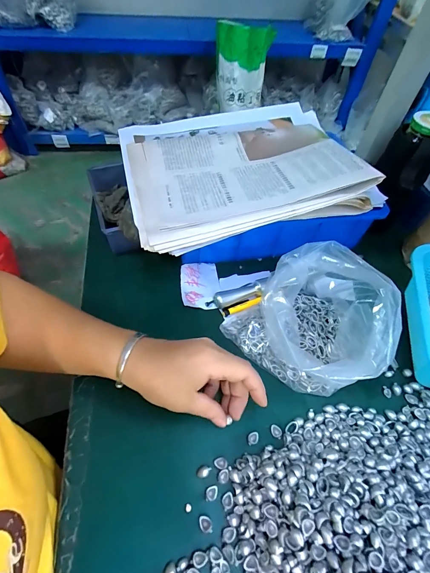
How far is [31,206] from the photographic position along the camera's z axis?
5.234 ft

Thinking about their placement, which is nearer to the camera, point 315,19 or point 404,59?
point 404,59

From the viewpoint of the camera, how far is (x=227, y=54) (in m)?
1.172

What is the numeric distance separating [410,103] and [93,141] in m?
1.781

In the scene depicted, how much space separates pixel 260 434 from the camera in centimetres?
30.3

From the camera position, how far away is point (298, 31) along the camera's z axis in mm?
1339

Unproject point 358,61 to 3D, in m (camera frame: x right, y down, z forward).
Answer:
(0.671, -1.050, 1.378)

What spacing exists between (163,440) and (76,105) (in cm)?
193.0

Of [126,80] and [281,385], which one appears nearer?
[281,385]

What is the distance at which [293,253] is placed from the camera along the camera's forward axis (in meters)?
0.336

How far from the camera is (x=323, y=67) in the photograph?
5.179 ft

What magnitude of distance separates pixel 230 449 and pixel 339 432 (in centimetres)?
11.2

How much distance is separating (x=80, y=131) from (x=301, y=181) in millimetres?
1806

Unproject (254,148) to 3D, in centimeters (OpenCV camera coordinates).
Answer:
(5.5, -19.4, 41.4)

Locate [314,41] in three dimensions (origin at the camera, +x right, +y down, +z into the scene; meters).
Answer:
(0.442, -1.089, 1.312)

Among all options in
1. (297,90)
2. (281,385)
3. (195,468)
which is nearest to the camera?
(195,468)

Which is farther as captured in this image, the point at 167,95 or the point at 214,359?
the point at 167,95

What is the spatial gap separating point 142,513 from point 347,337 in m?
0.276

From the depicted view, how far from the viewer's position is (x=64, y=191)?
1551 millimetres

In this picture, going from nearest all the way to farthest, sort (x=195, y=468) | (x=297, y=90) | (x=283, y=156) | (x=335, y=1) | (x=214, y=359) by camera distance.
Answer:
(x=214, y=359)
(x=195, y=468)
(x=283, y=156)
(x=335, y=1)
(x=297, y=90)

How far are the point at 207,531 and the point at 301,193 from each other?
0.346m

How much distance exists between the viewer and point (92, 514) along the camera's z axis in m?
0.257

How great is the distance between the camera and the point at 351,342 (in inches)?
13.68
